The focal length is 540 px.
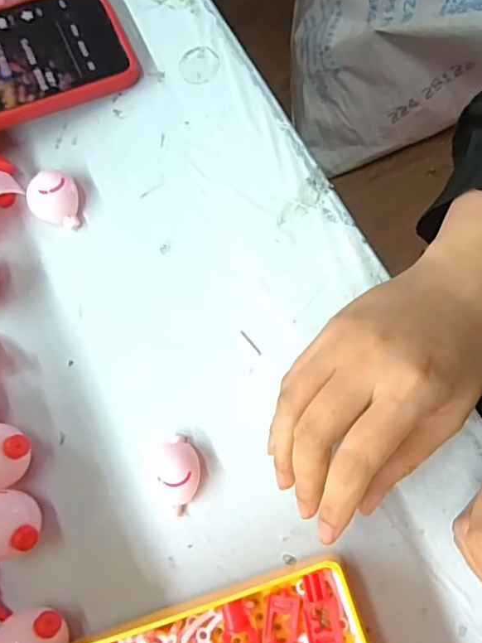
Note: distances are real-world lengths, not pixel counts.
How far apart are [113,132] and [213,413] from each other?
186mm

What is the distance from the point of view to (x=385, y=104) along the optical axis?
3.274 feet

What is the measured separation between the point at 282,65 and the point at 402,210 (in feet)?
1.48

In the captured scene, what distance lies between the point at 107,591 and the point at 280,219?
8.86 inches

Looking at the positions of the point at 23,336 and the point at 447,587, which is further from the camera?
the point at 23,336

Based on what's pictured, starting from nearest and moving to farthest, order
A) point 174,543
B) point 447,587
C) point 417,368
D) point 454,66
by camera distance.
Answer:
point 417,368
point 447,587
point 174,543
point 454,66

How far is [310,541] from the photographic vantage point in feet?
0.88

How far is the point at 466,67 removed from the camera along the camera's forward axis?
3.075 feet

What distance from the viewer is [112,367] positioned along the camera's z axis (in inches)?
12.37

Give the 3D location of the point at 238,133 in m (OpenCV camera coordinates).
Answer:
(0.001, -0.110, 0.331)

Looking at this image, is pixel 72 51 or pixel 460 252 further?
pixel 72 51

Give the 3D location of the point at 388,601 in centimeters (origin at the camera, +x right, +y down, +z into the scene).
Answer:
(7.5, 14.1, 25.4)

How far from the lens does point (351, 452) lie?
21.3 centimetres

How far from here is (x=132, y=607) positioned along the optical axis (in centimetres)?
28.0

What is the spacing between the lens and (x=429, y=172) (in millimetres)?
1079

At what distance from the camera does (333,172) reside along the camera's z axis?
110.5 cm

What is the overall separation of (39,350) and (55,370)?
0.056 feet

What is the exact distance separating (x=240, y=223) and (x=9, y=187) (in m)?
0.14

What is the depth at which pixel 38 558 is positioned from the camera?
29.8cm

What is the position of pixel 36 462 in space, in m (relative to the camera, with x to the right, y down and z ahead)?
(-0.113, 0.081, 0.308)

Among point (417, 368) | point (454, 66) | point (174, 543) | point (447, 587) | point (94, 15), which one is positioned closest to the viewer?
point (417, 368)

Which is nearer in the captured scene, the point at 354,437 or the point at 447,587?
the point at 354,437

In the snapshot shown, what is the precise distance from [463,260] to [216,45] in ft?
0.67
